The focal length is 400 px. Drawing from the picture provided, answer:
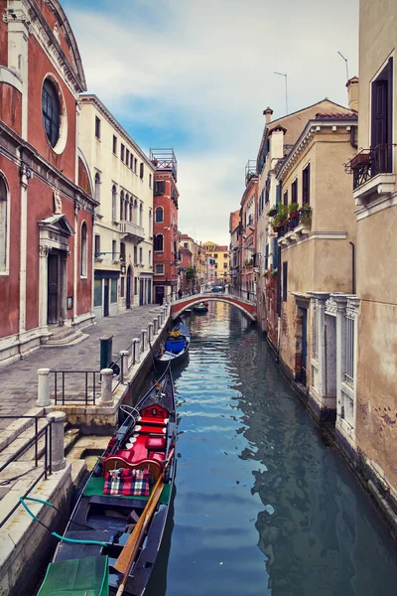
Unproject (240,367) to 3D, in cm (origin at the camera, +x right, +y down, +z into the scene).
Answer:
(173, 282, 1633)

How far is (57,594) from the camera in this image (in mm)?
3492

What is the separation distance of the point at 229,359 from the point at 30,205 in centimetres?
1056

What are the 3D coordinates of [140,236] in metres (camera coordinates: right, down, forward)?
(-4.10, -4.31, 28.20)

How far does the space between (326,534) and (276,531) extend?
66 cm

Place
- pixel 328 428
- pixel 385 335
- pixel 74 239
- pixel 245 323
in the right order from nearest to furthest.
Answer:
pixel 385 335
pixel 328 428
pixel 74 239
pixel 245 323

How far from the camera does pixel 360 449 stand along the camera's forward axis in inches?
252

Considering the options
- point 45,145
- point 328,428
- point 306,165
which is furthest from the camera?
point 45,145

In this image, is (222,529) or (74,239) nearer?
(222,529)

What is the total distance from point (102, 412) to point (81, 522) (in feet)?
8.50

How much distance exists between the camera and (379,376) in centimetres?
575

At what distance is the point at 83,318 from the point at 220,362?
6155mm

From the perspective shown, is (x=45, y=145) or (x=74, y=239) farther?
(x=74, y=239)

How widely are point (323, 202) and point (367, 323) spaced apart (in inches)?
163

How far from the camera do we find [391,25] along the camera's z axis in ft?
18.1

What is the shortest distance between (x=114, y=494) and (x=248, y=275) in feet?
104

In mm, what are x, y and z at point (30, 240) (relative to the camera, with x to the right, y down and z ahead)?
(-4800, -1628, 11383)

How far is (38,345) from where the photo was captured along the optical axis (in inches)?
478

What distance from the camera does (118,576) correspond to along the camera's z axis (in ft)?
12.7

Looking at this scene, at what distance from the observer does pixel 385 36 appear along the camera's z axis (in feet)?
18.8

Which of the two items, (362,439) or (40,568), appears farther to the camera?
(362,439)

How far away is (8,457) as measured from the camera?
207 inches

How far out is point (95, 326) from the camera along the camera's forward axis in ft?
60.1
